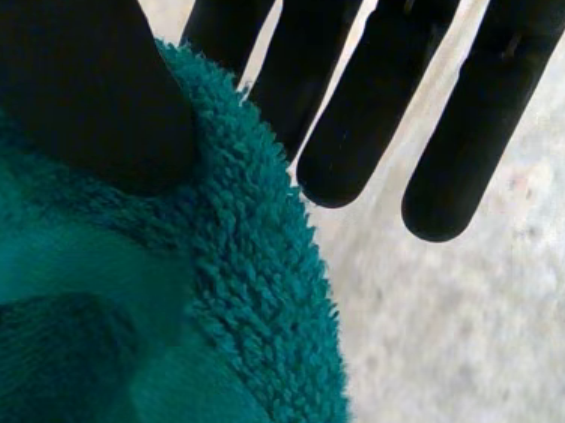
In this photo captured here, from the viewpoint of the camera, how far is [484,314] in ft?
2.192

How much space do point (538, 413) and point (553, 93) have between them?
0.361 metres

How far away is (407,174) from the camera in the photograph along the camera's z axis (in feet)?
2.418

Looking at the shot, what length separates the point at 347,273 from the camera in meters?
0.732

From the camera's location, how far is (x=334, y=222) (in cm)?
75.4

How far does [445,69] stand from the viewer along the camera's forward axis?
755mm

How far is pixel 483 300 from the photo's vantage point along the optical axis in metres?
0.672

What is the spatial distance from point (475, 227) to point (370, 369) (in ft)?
0.676

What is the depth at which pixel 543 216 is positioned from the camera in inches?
26.48

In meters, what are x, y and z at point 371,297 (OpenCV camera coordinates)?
(0.107, 0.104, 0.715)

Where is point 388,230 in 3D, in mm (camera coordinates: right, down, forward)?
(128, 23, 728)

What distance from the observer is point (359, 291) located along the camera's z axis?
722mm

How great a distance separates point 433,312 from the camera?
0.687 m

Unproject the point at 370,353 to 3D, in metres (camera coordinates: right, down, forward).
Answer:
(0.103, 0.167, 0.699)
